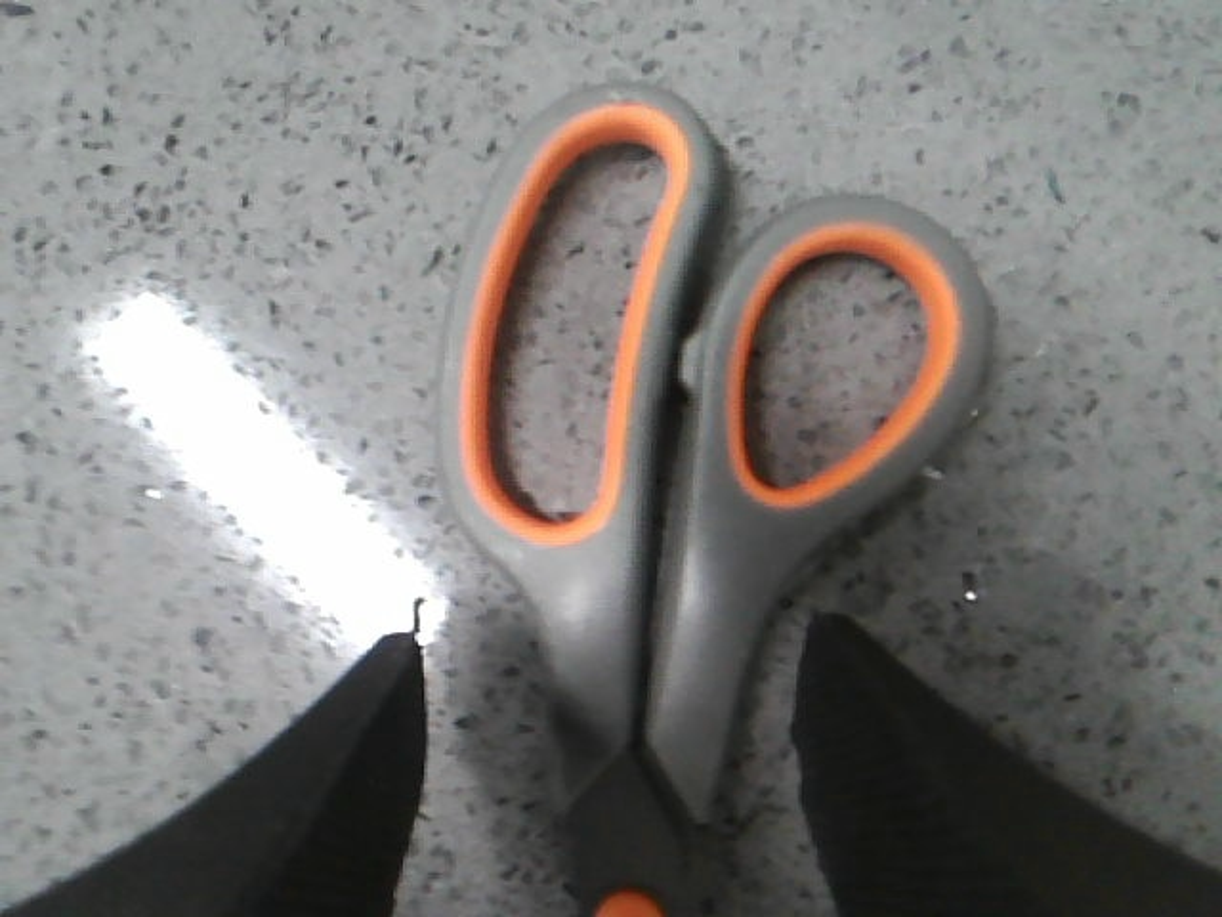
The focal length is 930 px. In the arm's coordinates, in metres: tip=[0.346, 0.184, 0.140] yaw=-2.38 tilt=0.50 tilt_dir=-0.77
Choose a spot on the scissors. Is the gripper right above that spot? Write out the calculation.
Scissors: pixel (652, 619)
Where the gripper would land: (624, 678)
Gap right in the image ≈ 0.004 m
Gap up in the image ≈ 0.009 m
Image right, in the arm's axes = (cos(yaw), sin(yaw)) = (cos(-2.38), sin(-2.38)) = (-0.724, -0.690)
Image up, in the arm's axes = (-sin(yaw), cos(yaw)) = (0.690, -0.724)
Move = gap right * image right + gap up * image up = 0.004 * (-0.724, -0.690) + 0.009 * (0.690, -0.724) = (0.003, -0.009) m
Goal = tip + move = (0.346, 0.184) + (0.003, -0.009) = (0.349, 0.175) m
Distance to move = sqrt(0.003^2 + (-0.009)^2) = 0.009 m
Lined up (within 0.02 m)? 0.009 < 0.02, so yes
